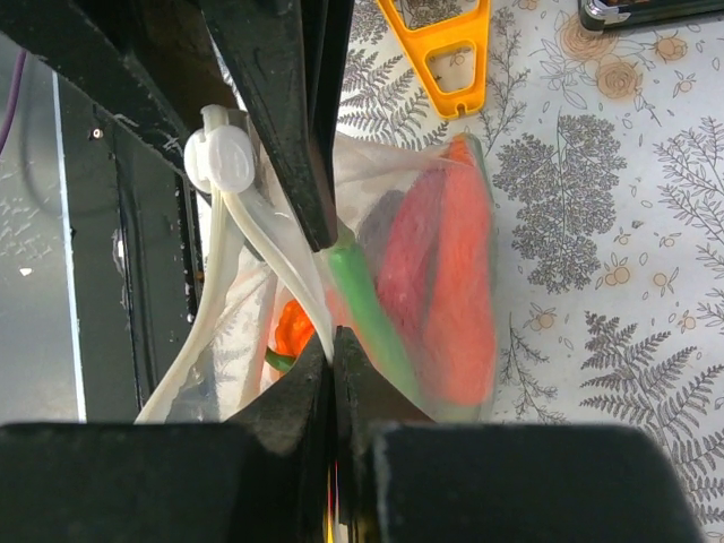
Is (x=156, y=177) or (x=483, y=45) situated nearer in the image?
(x=483, y=45)

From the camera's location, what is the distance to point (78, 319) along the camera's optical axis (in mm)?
445

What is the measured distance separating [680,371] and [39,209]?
56.6cm

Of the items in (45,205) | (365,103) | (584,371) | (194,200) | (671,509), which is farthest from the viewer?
(45,205)

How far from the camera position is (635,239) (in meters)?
0.351

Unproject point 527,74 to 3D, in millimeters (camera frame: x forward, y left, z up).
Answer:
(377, -125, 150)

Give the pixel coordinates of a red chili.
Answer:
[404,256]

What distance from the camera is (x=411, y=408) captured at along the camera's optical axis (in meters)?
0.082

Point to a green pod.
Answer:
(370, 309)

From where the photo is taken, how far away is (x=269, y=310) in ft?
1.328

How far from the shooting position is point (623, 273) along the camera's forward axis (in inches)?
13.81

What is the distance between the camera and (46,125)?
475mm

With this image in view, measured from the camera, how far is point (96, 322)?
0.440 m

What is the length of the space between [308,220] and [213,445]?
108 mm

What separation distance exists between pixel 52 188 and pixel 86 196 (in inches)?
1.76

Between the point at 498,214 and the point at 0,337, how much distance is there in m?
0.484

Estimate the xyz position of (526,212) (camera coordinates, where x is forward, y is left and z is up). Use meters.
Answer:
(0.369, -0.121, 0.044)

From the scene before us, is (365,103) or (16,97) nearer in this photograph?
(365,103)

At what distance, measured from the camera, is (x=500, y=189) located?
374 mm
